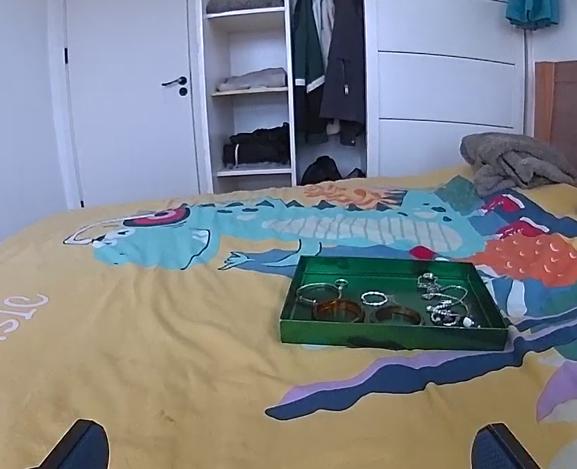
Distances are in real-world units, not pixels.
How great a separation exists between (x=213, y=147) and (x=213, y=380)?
1.563 metres

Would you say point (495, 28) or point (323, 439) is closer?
point (323, 439)

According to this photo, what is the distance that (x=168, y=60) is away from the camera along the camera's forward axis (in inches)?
89.53

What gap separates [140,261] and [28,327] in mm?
273

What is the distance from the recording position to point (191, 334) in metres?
0.562

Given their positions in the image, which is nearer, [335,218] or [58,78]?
[335,218]

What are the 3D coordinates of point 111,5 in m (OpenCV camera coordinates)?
(-1.053, -1.425, 2.180)

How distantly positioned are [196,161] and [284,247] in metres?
1.733

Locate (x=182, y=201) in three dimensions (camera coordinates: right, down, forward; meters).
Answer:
(-0.347, -0.113, 1.376)

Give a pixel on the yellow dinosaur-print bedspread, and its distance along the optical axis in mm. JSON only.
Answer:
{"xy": [156, 393], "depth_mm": 440}

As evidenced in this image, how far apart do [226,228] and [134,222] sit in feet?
1.035

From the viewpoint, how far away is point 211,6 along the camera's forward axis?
68.19 inches

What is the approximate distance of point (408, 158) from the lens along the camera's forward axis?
1808mm

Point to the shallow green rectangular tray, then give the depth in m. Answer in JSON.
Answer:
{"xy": [391, 340], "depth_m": 0.515}

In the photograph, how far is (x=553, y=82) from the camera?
1.339 m

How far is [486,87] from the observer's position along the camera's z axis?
1.676 meters

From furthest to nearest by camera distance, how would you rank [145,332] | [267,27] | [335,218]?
[267,27] → [335,218] → [145,332]

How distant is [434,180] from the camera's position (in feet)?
4.622

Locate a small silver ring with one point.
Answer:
(374, 298)

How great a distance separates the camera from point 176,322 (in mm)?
589
